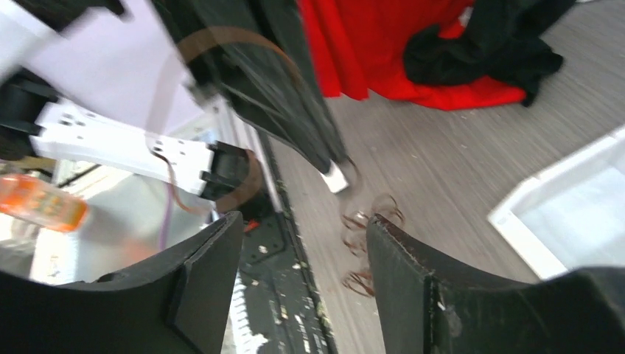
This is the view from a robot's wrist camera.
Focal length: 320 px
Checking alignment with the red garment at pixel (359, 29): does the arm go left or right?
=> Right.
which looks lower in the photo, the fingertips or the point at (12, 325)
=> The point at (12, 325).
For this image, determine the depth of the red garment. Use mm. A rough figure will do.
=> Approximately 431 mm.
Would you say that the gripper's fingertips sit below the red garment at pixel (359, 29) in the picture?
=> Yes.
